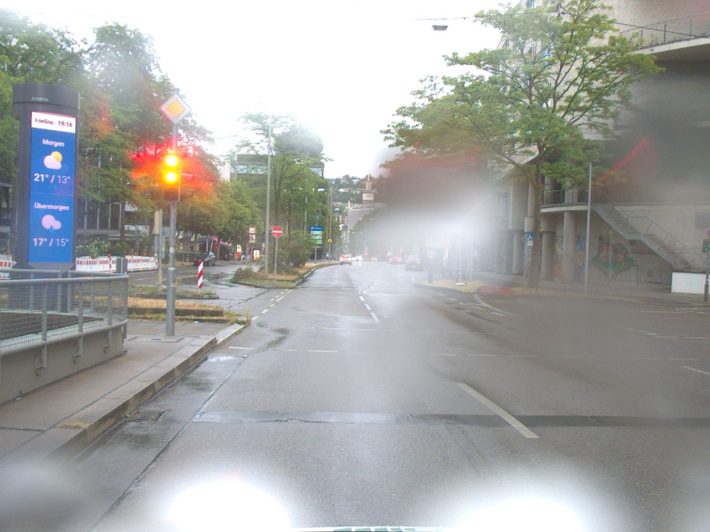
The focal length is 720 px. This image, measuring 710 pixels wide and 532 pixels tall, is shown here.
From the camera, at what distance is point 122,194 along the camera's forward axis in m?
53.9

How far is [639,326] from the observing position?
19056 millimetres

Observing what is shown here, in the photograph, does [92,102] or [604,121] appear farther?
[92,102]

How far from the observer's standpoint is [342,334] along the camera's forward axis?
50.1 feet

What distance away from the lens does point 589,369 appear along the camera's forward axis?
1080 centimetres

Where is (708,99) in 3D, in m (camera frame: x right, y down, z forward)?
(20.60, -9.26, 41.73)

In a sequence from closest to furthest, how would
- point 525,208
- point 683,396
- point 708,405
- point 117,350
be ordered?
point 708,405
point 683,396
point 117,350
point 525,208

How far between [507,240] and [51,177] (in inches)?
2427

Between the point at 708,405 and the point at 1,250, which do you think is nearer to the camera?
the point at 708,405

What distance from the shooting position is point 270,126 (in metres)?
44.2

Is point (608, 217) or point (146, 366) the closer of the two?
point (146, 366)

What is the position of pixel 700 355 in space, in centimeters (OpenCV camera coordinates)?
(624, 154, 1297)

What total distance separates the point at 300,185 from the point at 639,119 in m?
23.3

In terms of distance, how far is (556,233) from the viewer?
173 ft

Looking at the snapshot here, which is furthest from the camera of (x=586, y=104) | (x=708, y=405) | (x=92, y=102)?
(x=92, y=102)

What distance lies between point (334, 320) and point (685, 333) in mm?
8686

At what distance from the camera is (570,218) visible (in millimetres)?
46223

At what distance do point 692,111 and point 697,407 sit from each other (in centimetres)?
3784

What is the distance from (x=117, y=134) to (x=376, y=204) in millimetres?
23588

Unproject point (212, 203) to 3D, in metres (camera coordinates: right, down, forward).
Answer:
(-15.93, -6.62, 79.88)

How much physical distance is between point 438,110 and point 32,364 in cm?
2593

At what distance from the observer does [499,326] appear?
18.6 metres

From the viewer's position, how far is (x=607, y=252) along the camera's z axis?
44640 mm
